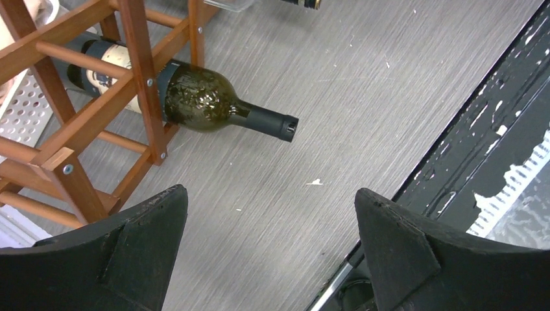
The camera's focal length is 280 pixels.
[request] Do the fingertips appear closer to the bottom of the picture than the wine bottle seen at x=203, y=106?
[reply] Yes.
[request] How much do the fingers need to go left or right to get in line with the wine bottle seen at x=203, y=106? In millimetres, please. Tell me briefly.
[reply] Approximately 74 mm to the left.
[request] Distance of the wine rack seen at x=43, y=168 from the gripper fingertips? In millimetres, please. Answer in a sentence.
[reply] It's 157 mm.
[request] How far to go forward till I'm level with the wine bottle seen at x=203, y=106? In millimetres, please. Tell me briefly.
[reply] Still 153 mm.
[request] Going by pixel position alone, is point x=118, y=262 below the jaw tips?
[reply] Yes.
